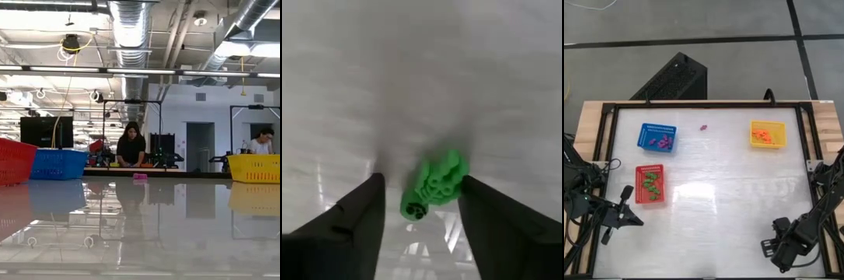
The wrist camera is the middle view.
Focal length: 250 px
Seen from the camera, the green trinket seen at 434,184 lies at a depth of 9.9 cm.
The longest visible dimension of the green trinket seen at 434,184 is 3.2 cm.
